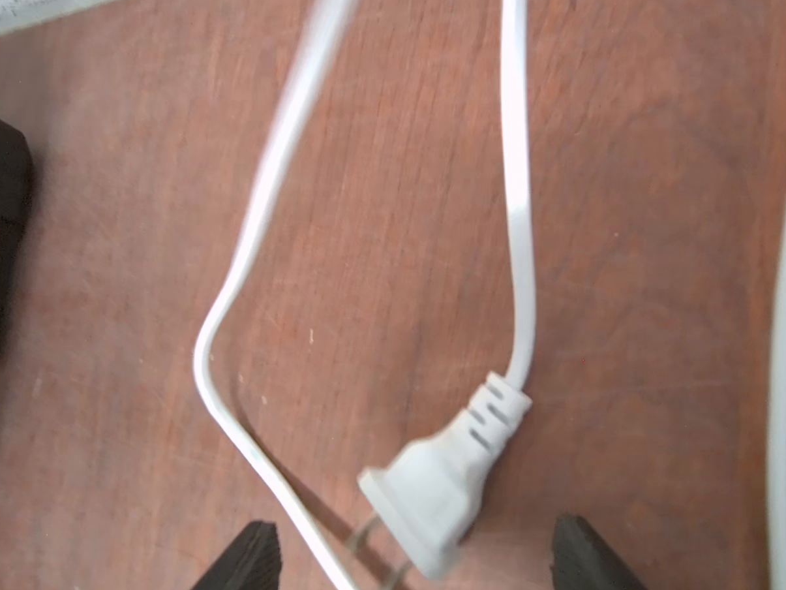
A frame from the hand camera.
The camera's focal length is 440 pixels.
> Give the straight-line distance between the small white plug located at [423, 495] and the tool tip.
1.3 cm
